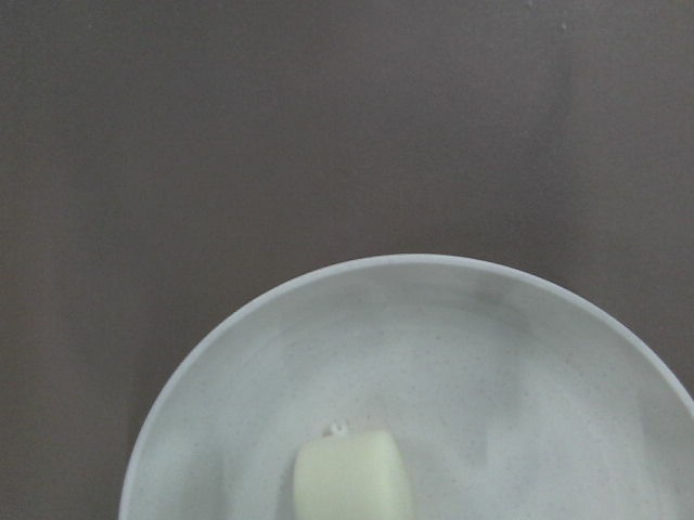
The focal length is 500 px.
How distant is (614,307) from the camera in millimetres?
181

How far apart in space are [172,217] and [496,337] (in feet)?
0.422

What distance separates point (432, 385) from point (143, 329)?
11.2 centimetres

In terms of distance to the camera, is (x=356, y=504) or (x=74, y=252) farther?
(x=74, y=252)

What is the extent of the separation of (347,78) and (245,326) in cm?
9.8

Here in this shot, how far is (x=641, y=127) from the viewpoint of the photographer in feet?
0.586

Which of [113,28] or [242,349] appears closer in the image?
[242,349]

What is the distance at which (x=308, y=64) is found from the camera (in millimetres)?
188

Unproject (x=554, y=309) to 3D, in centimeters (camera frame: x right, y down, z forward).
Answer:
(6.5, 1.6, 15.9)

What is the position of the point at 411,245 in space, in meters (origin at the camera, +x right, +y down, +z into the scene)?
(0.023, -0.005, 0.186)

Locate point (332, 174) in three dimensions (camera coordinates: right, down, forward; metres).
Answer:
(-0.006, -0.031, 0.188)

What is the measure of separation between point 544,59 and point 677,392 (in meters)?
0.120

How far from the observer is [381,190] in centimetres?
18.7

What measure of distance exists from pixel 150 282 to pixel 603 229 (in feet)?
0.560

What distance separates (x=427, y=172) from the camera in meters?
0.185

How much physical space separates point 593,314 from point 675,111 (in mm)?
84

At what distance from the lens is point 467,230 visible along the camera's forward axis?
0.605ft

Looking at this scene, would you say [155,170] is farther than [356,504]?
Yes

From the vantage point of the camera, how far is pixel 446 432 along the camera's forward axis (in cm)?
18.2

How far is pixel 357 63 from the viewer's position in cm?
18.7

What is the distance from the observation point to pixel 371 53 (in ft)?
0.611
